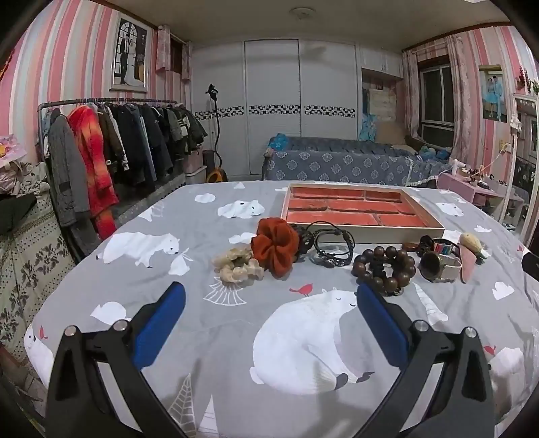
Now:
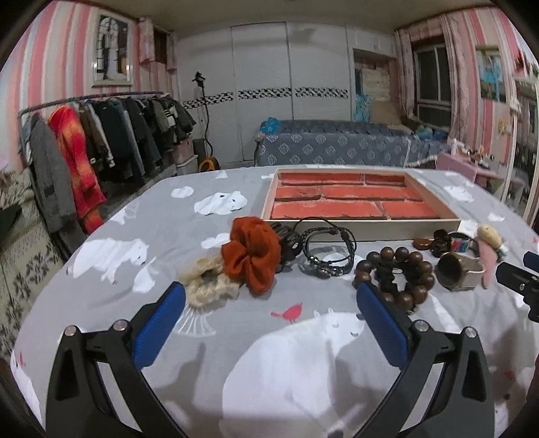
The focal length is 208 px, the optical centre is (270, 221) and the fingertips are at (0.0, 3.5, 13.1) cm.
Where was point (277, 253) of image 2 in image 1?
[296, 244]
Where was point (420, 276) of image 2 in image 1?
[404, 266]
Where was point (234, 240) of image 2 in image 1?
[261, 234]
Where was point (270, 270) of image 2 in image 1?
[290, 256]
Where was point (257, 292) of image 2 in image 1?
[279, 274]
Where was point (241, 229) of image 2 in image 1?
[267, 226]
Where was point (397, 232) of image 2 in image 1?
[388, 237]
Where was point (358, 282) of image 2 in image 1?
[356, 271]
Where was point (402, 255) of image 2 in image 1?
[391, 252]
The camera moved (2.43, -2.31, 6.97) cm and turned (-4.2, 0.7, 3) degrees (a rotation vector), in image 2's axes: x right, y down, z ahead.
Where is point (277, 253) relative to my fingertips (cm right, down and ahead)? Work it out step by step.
Same point in image 1: (296, 244)
Lens distortion: small
With the camera's turn undone = (296, 244) rotated by (4.2, -0.7, -3) degrees = (294, 227)
Parallax in y = 227 − 253 = -26 px
Pixels from centre = 227 − 221 = 6 px
Depth = (focal length × move down − pixels from centre × move ahead) / parallax = (208 × (-2.31) − 6 × 6.97) / (-26) = (-480.48 − 41.82) / (-26) = -522.3 / (-26) = 20.1 cm
Right of the camera = (x − centre x) × depth / focal length = (277 − 270) × 20.1 / 208 = 0.7 cm
Down from the camera = (y − centre y) × depth / focal length = (253 − 221) × 20.1 / 208 = 3.1 cm
From the fingertips = (right, down, depth) − fingertips = (0.7, 3.1, 20.1) − (0.0, 3.5, 13.1) = (0.7, -0.4, 7.0) cm
Is that point where the fingertips would close? no
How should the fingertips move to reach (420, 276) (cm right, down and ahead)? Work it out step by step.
Same point in image 1: (404, 266)
Lens distortion: too large to triangulate
Depth ≈ 17.2 cm
Right of the camera ≈ 16.0 cm
Down from the camera ≈ 5.8 cm
From the fingertips = (right, down, depth) − fingertips = (16.0, 5.8, 17.2) − (0.0, 3.5, 13.1) = (16.0, 2.3, 4.1) cm
Is that point where the fingertips would close? no
